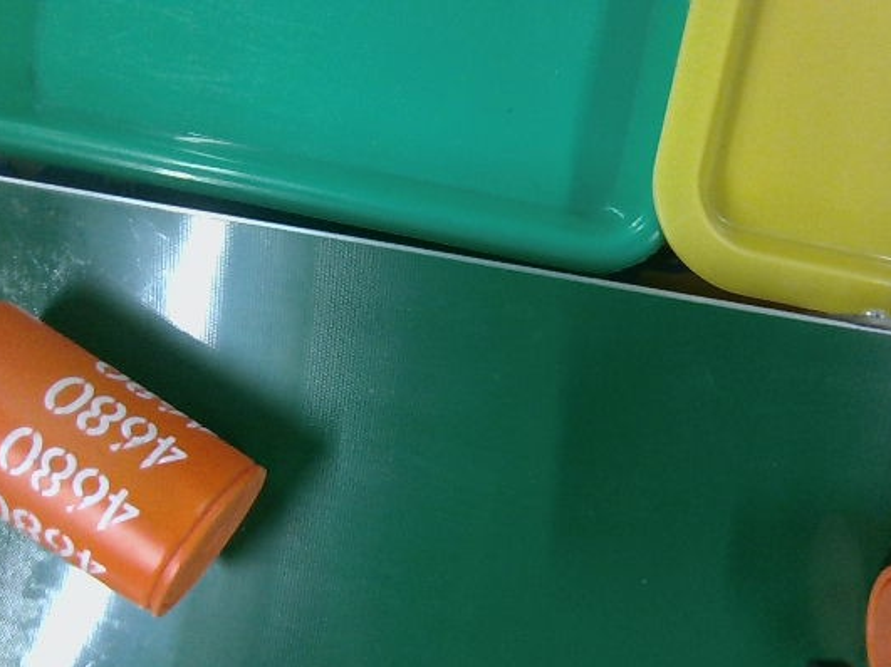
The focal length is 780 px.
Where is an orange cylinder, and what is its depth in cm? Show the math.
Position in the image: (83, 460)
Edges: (26, 532), (128, 378)
Apparent span = sqrt((128 - 26)**2 + (532 - 378)**2) = 185 px
Real span ~ 4.4 cm
Distance = focal length * real span / apparent span = 780 * 4.4 / 185 = 18.6 cm
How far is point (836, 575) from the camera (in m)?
0.222
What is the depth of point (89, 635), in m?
0.226
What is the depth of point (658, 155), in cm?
24.8
